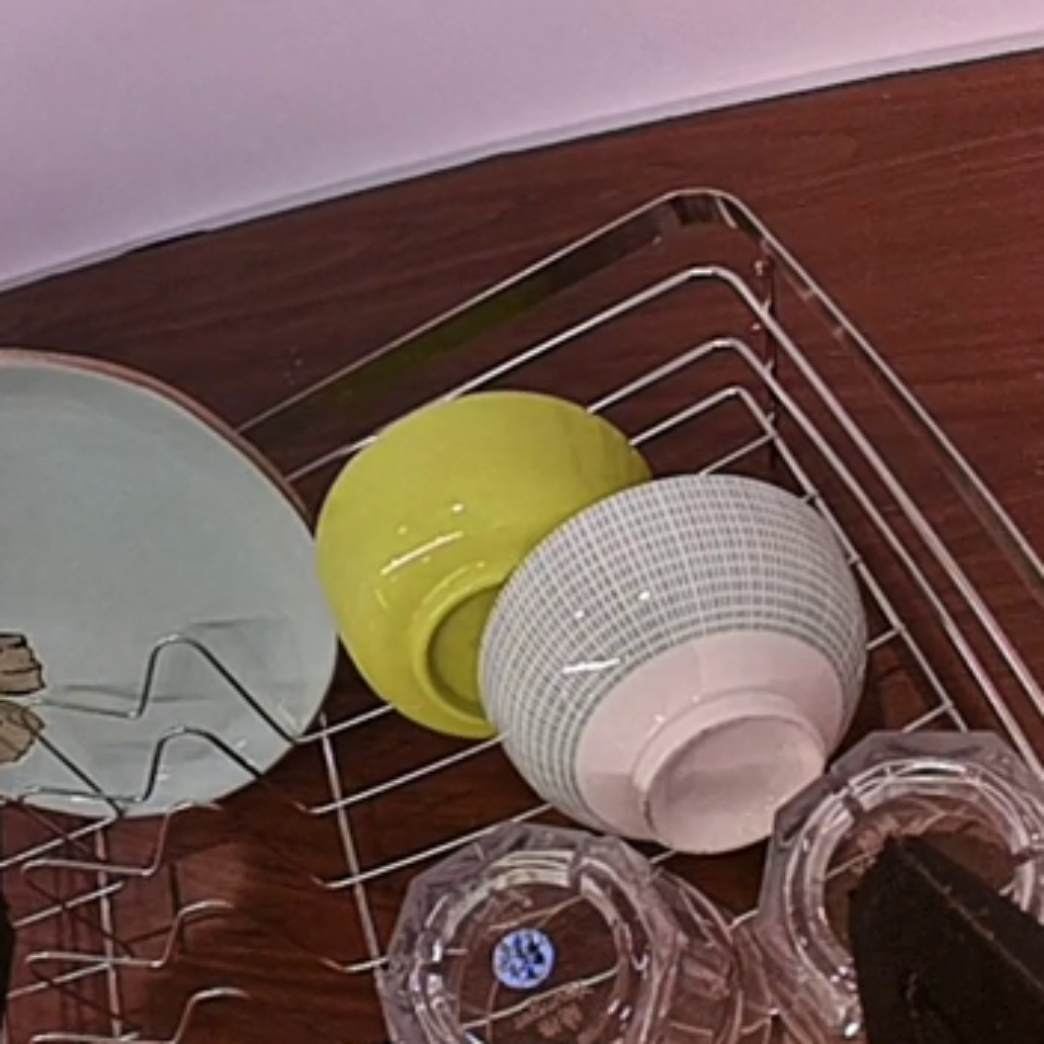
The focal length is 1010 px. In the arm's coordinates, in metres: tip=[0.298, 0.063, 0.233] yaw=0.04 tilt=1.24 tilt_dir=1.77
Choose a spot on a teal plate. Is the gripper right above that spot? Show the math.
Teal plate: at (96, 523)
Where the gripper would land: (677, 1033)
Gap right in the image ≈ -0.167 m
Gap up in the image ≈ 0.170 m
Image right, in the arm's axes = (cos(yaw), sin(yaw)) = (cos(0.04), sin(0.04)) = (0.999, 0.040)
Image up, in the arm's axes = (-sin(yaw), cos(yaw)) = (-0.040, 0.999)
Move = gap right × image right + gap up × image up = -0.167 × (0.999, 0.040) + 0.170 × (-0.040, 0.999) = (-0.174, 0.163) m
Goal = tip + move = (0.298, 0.063) + (-0.174, 0.163) = (0.124, 0.226) m
Length of the move = √((-0.174)² + 0.163²) = 0.238 m
Lined up (within 0.02 m)? 0.238 ≥ 0.02, so no
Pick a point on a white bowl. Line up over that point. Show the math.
White bowl: at (677, 639)
Where the gripper would land: (677, 1033)
Gap right in the image ≈ 0.011 m
Gap up in the image ≈ 0.091 m
Image right, in the arm's axes = (cos(yaw), sin(yaw)) = (cos(0.04), sin(0.04)) = (0.999, 0.040)
Image up, in the arm's axes = (-sin(yaw), cos(yaw)) = (-0.040, 0.999)
Move = gap right × image right + gap up × image up = 0.011 × (0.999, 0.040) + 0.091 × (-0.040, 0.999) = (0.007, 0.091) m
Goal = tip + move = (0.298, 0.063) + (0.007, 0.091) = (0.305, 0.154) m
Length of the move = √(0.007² + 0.091²) = 0.091 m
Lined up to begin with (within 0.02 m)? 0.091 ≥ 0.02, so no
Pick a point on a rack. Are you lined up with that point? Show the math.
Rack: at (203, 935)
Where the gripper would land: (677, 1033)
Gap right in the image ≈ -0.199 m
Gap up in the image ≈ 0.065 m
Image right, in the arm's axes = (cos(yaw), sin(yaw)) = (cos(0.04), sin(0.04)) = (0.999, 0.040)
Image up, in the arm's axes = (-sin(yaw), cos(yaw)) = (-0.040, 0.999)
Move = gap right × image right + gap up × image up = -0.199 × (0.999, 0.040) + 0.065 × (-0.040, 0.999) = (-0.201, 0.057) m
Goal = tip + move = (0.298, 0.063) + (-0.201, 0.057) = (0.097, 0.120) m
Length of the move = √((-0.201)² + 0.057²) = 0.209 m
Lined up (within 0.02 m)? 0.209 ≥ 0.02, so no
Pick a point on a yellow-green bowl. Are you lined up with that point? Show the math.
Yellow-green bowl: at (452, 493)
Where the gripper would land: (677, 1033)
Gap right in the image ≈ -0.042 m
Gap up in the image ≈ 0.149 m
Image right, in the arm's axes = (cos(yaw), sin(yaw)) = (cos(0.04), sin(0.04)) = (0.999, 0.040)
Image up, in the arm's axes = (-sin(yaw), cos(yaw)) = (-0.040, 0.999)
Move = gap right × image right + gap up × image up = -0.042 × (0.999, 0.040) + 0.149 × (-0.040, 0.999) = (-0.048, 0.147) m
Goal = tip + move = (0.298, 0.063) + (-0.048, 0.147) = (0.250, 0.210) m
Length of the move = √((-0.048)² + 0.147²) = 0.155 m
Lined up (within 0.02 m)? 0.155 ≥ 0.02, so no
